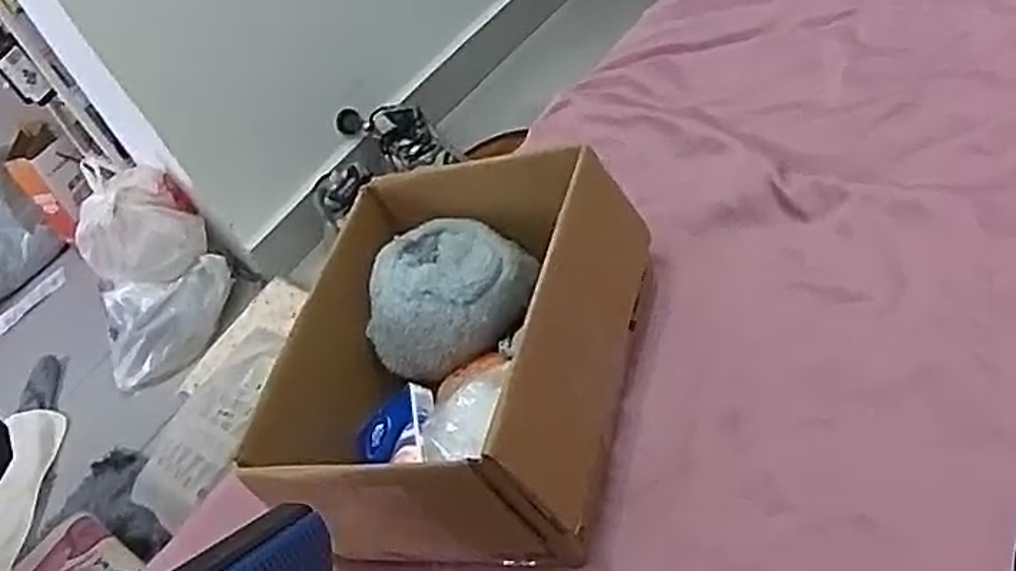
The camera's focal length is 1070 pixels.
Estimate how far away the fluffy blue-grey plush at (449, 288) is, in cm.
58.4
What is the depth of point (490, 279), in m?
0.559
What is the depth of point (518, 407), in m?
0.449
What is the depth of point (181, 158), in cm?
146.3
